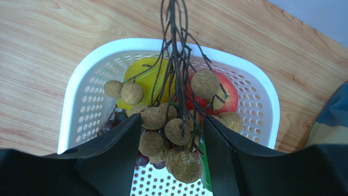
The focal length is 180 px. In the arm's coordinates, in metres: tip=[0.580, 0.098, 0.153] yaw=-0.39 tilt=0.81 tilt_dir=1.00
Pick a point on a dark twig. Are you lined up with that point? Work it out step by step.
Dark twig: pixel (182, 127)
Going straight down, the gripper lands at: (167, 113)
Error right in the picture ≈ 0.010 m
Error up in the picture ≈ -0.009 m
Picture right, in the arm's axes = (cos(yaw), sin(yaw)) = (cos(-0.39), sin(-0.39)) = (0.925, -0.380)
Picture up, in the arm's axes = (-sin(yaw), cos(yaw)) = (0.380, 0.925)
Move = error right * picture right + error up * picture up = 0.010 * (0.925, -0.380) + (-0.009) * (0.380, 0.925) = (0.006, -0.012) m
Target = tip + move = (0.580, 0.098) + (0.006, -0.012) = (0.586, 0.086) m
Length of the move = sqrt(0.006^2 + (-0.012)^2) = 0.013 m
Lined up (within 0.02 m)? 0.013 < 0.02, so yes
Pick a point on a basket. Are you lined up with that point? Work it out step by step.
Basket: pixel (81, 81)
Going straight down, the gripper lands at: (167, 113)
Error right in the picture ≈ -0.082 m
Error up in the picture ≈ 0.032 m
Picture right, in the arm's axes = (cos(yaw), sin(yaw)) = (cos(-0.39), sin(-0.39)) = (0.925, -0.380)
Picture up, in the arm's axes = (-sin(yaw), cos(yaw)) = (0.380, 0.925)
Move = error right * picture right + error up * picture up = -0.082 * (0.925, -0.380) + 0.032 * (0.380, 0.925) = (-0.064, 0.061) m
Target = tip + move = (0.580, 0.098) + (-0.064, 0.061) = (0.516, 0.159) m
Length of the move = sqrt((-0.064)^2 + 0.061^2) = 0.088 m
Lined up (within 0.02 m)? 0.088 >= 0.02, so no
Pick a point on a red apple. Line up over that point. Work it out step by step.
Red apple: pixel (228, 96)
Going straight down, the gripper lands at: (167, 113)
Error right in the picture ≈ 0.078 m
Error up in the picture ≈ 0.014 m
Picture right, in the arm's axes = (cos(yaw), sin(yaw)) = (cos(-0.39), sin(-0.39)) = (0.925, -0.380)
Picture up, in the arm's axes = (-sin(yaw), cos(yaw)) = (0.380, 0.925)
Move = error right * picture right + error up * picture up = 0.078 * (0.925, -0.380) + 0.014 * (0.380, 0.925) = (0.077, -0.017) m
Target = tip + move = (0.580, 0.098) + (0.077, -0.017) = (0.657, 0.081) m
Length of the move = sqrt(0.077^2 + (-0.017)^2) = 0.079 m
Lined up before the move (within 0.02 m)? 0.079 >= 0.02, so no
